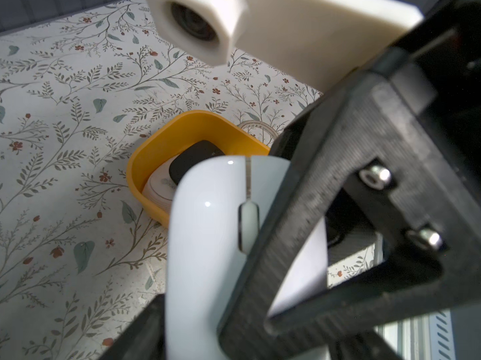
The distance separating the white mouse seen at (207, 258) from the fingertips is 3.5 centimetres.
